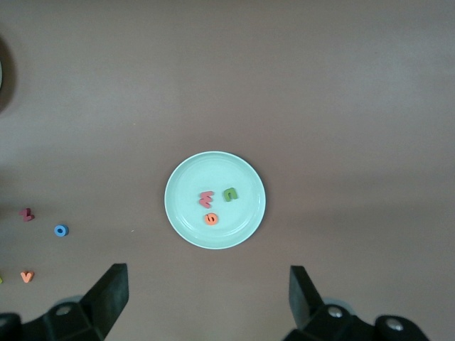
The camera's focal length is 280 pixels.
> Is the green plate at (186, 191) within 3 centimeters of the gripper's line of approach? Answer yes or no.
no
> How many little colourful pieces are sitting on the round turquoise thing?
There are three little pieces on it.
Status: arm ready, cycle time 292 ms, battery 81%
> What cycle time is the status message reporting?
The reported cycle time is 292 ms.
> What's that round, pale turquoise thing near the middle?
It's a plate.
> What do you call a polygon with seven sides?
A heptagon.
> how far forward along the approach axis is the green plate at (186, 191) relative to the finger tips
39.0 centimeters
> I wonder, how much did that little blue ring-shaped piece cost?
Can't tell from the photo.
